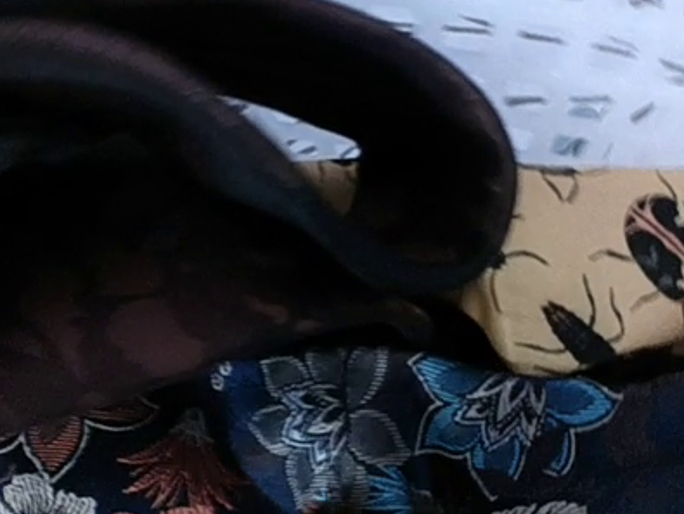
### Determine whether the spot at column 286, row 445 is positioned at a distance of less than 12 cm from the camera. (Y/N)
Y.

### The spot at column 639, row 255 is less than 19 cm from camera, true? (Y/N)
Y.

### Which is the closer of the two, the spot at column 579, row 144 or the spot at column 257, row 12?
Pretty sure it's the spot at column 257, row 12.

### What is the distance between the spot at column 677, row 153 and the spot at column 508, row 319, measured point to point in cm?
Looks like 4.1 cm.

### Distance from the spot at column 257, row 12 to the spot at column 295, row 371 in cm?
About 5.1 cm apart.

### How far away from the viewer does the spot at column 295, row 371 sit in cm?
Looks like 8.7 cm.

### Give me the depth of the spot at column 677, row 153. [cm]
The spot at column 677, row 153 sits about 8.6 cm away.

